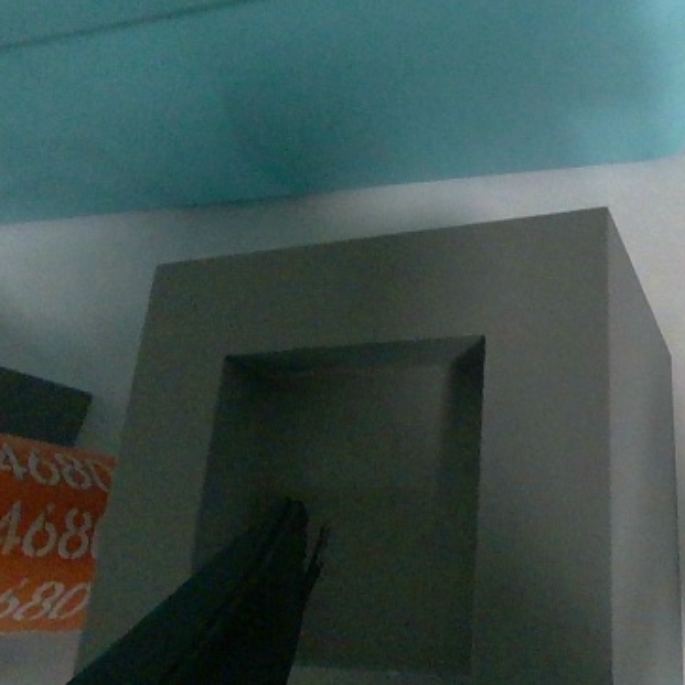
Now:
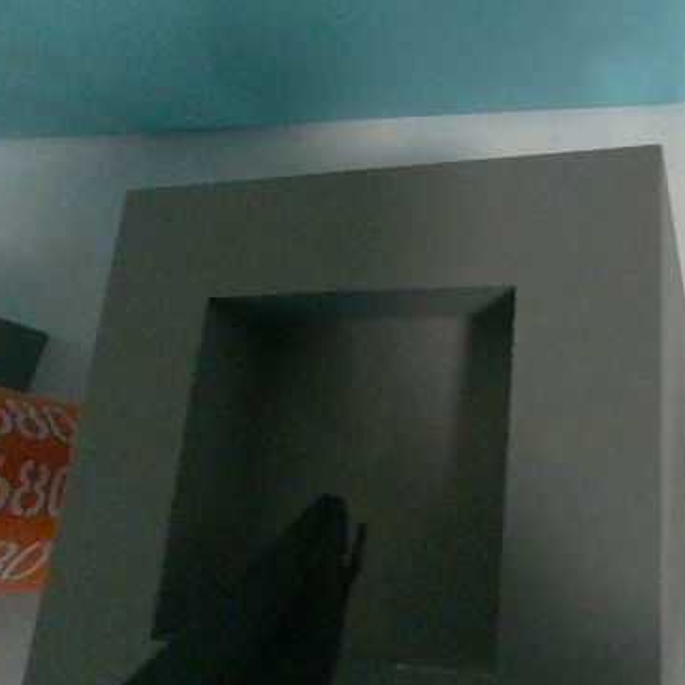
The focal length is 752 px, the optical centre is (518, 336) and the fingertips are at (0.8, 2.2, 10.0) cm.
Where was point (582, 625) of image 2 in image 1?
[545, 631]
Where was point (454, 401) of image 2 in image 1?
[438, 441]
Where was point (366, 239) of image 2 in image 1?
[357, 301]
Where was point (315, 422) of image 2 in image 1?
[318, 464]
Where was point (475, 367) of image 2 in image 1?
[456, 410]
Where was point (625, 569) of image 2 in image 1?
[582, 582]
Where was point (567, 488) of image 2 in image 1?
[530, 513]
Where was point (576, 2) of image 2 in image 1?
[552, 81]
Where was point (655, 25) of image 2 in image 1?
[626, 97]
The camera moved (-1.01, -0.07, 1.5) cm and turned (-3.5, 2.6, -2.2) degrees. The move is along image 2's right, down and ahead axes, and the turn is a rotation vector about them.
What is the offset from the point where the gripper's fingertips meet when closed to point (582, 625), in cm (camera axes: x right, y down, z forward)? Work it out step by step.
In image 1: (545, 631)
Lens distortion: small
Corrected for the turn = (545, 631) rotated by (3.5, -2.6, 2.2) degrees = (500, 579)
Shift in x = 500 − 582 = -82 px
Pixels from centre = 500 − 518 = -18 px
Depth = (focal length × move right − pixels from centre × move ahead) ÷ shift = (752 × (-1.01) − (-18) × 1.5) ÷ (-82) = (-759.52 − (-27)) ÷ (-82) = -732.52 ÷ (-82) = 8.9 cm
Right of the camera = (x − centre x) × depth ÷ focal length = (582 − 518) × 8.9 ÷ 752 = 0.8 cm
Down from the camera = (y − centre y) × depth ÷ focal length = (625 − 336) × 8.9 ÷ 752 = 3.4 cm
Offset = (right, down, depth) − fingertips = (0.8, 3.4, 8.9) − (0.8, 2.2, 10.0) = (0.0, 1.2, -1.1) cm
Between the fingers? yes
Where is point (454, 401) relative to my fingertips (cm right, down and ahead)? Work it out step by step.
In image 1: (438, 441)
Lens distortion: small
Corrected for the turn = (438, 441) rotated by (3.5, -2.6, 2.2) degrees = (401, 391)
Shift in x = 401 − 454 = -53 px
Pixels from centre = 401 − 518 = -117 px
Depth = (focal length × move right − pixels from centre × move ahead) ÷ shift = (752 × (-1.01) − (-117) × 1.5) ÷ (-53) = (-759.52 − (-175.5)) ÷ (-53) = -584.02 ÷ (-53) = 11.0 cm
Right of the camera = (x − centre x) × depth ÷ focal length = (454 − 518) × 11.0 ÷ 752 = -0.9 cm
Down from the camera = (y − centre y) × depth ÷ focal length = (401 − 336) × 11.0 ÷ 752 = 1.0 cm
Offset = (right, down, depth) − fingertips = (-0.9, 1.0, 11.0) − (0.8, 2.2, 10.0) = (-1.7, -1.2, 1.0) cm
Between the fingers? maybe
